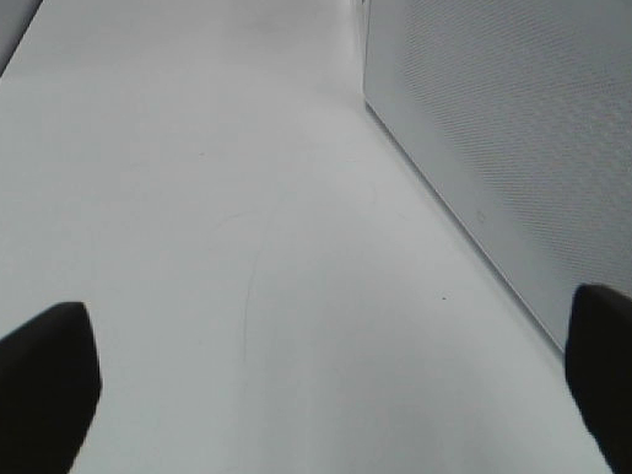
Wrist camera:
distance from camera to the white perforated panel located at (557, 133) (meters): 0.314
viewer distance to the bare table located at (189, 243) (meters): 0.451
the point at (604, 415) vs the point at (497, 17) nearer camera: point at (604, 415)
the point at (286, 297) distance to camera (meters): 0.422
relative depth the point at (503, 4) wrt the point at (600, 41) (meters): 0.051
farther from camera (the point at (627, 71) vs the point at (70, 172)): point at (70, 172)
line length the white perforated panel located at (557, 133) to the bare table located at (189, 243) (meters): 0.266
